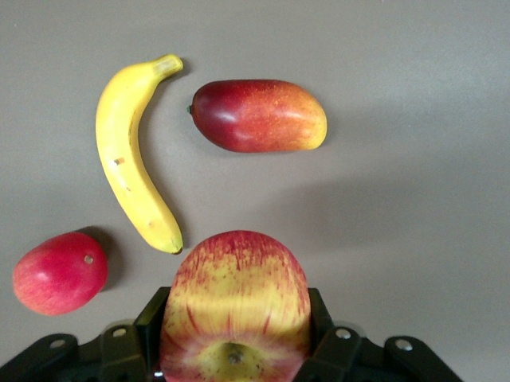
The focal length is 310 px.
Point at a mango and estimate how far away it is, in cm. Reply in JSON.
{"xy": [259, 115], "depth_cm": 25.4}
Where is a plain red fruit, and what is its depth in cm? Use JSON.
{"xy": [60, 271], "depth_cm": 27.6}
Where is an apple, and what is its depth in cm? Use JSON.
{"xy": [236, 306], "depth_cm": 11.3}
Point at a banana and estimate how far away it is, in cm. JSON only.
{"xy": [131, 176], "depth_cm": 28.6}
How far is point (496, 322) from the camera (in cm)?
34.2
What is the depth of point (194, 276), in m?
0.125
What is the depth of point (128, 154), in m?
0.284
